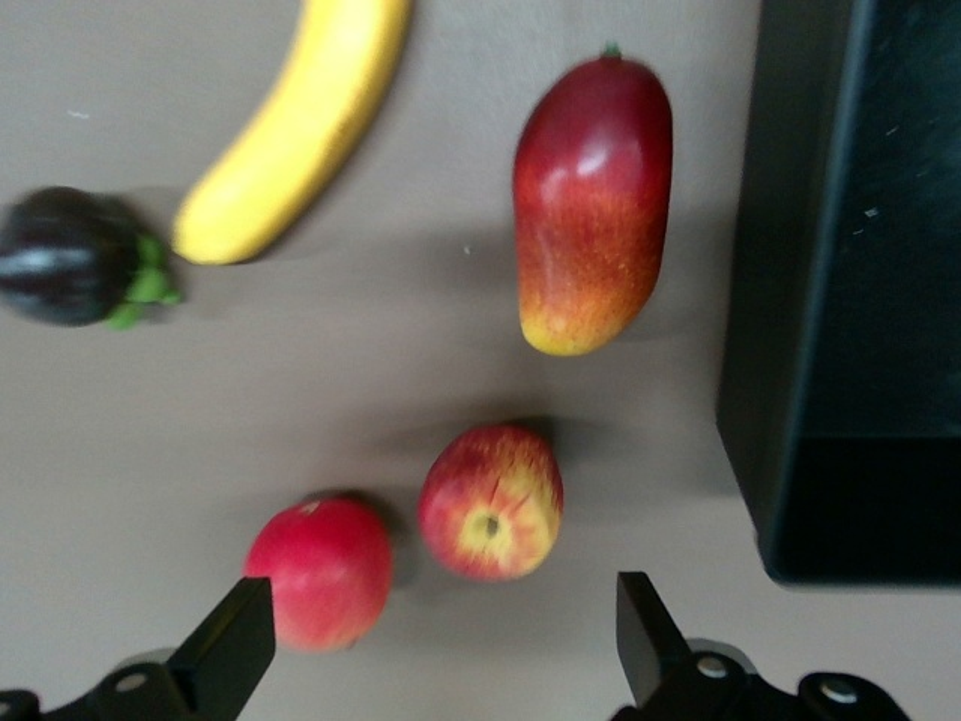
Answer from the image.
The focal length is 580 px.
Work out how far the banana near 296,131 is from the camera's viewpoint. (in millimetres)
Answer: Approximately 233 millimetres.
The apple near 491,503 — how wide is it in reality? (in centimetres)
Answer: Looks like 6.9 centimetres.
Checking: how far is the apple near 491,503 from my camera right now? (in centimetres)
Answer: 26.0 centimetres or so.
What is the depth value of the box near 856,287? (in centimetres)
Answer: Roughly 27.2 centimetres from the viewpoint.
